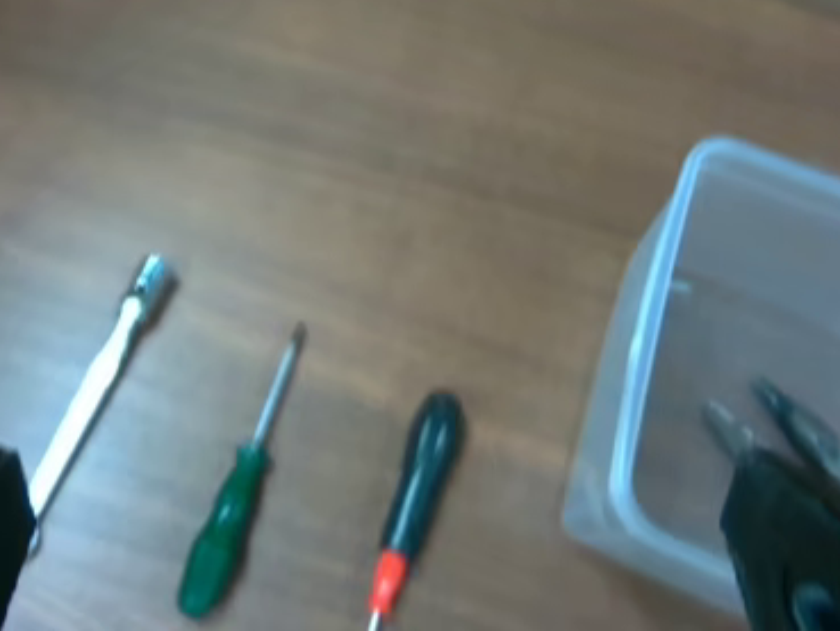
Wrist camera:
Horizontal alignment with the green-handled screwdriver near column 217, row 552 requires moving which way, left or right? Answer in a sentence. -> Compared with the jaws, the green-handled screwdriver near column 217, row 552 is off to the left.
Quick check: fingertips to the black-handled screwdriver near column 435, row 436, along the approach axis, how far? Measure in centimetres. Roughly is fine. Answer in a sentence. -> Measured along the approach axis, the fingertips are short of the black-handled screwdriver near column 435, row 436 by 19 centimeters.
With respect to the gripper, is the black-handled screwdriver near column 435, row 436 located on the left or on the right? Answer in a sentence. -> To grasp the black-handled screwdriver near column 435, row 436, the jaws have to slide right.
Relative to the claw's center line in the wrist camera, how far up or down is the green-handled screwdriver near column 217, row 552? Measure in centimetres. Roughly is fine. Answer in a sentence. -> In the eye-in-hand camera, the up/down gap between the gripper's aim and the green-handled screwdriver near column 217, row 552 is 19 centimeters down.
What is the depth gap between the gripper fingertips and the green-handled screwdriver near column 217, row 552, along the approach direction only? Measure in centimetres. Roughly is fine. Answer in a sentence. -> Looking down the gripper's axis, the fingertips are behind the green-handled screwdriver near column 217, row 552 by 15 centimeters.
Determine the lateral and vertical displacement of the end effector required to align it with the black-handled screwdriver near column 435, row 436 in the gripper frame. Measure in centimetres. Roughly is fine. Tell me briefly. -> Go 2 centimeters right and 16 centimeters down.
